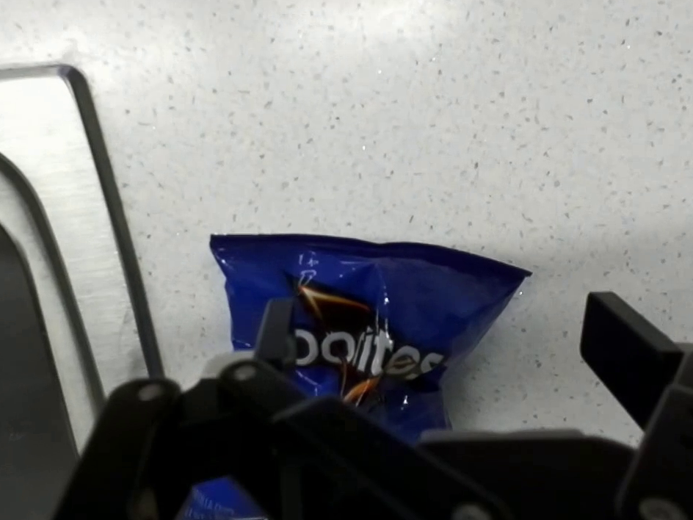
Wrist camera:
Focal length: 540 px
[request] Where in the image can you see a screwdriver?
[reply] I can't see the screwdriver here.
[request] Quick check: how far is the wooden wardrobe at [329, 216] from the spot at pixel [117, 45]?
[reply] I can't tell, because I don't see any wooden wardrobe.
[request] Give the pixel coordinates of the speckled worktop.
[reply] [487, 128]
[request] In the actual world, the sink at [50, 128] is how far from the spot at pixel [635, 23]?
[reply] ~10.7 inches
